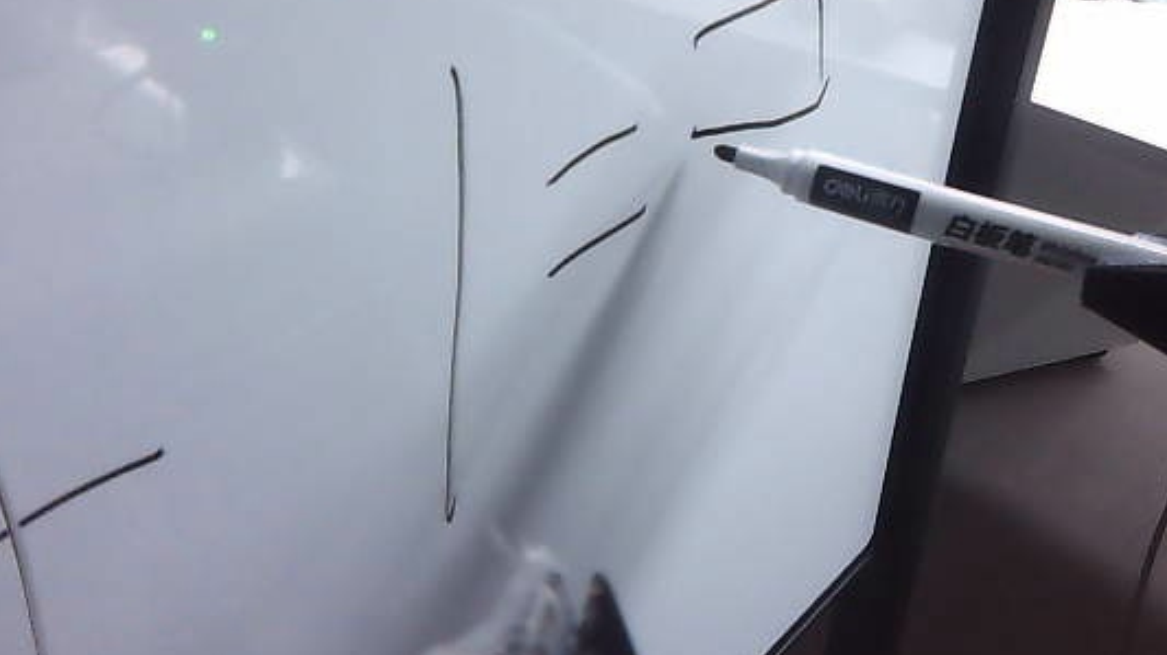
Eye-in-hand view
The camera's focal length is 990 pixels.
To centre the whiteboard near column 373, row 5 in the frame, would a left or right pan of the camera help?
Left.
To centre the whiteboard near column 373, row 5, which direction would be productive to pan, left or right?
Left.
